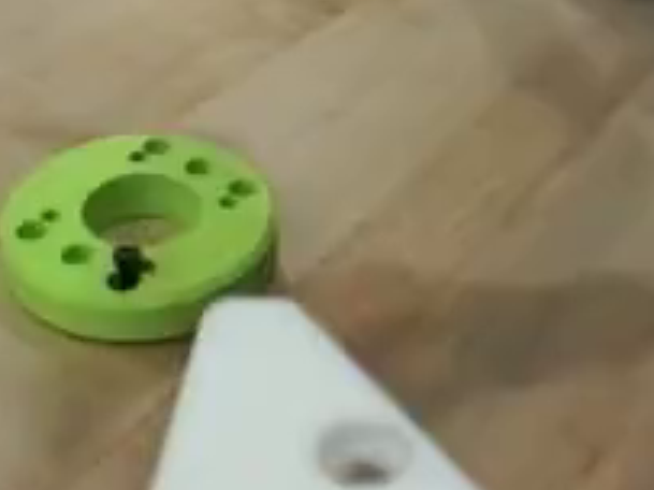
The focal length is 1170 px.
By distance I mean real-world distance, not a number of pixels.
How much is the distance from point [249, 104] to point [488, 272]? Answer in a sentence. Taking depth into account, point [249, 104] and point [488, 272] are 0.131m apart.
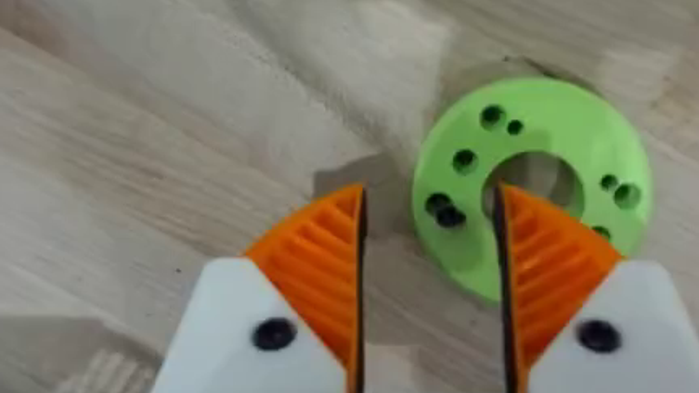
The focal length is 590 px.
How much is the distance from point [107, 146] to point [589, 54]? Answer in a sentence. Taking depth into account, point [107, 146] and point [589, 54] are 0.192m apart.
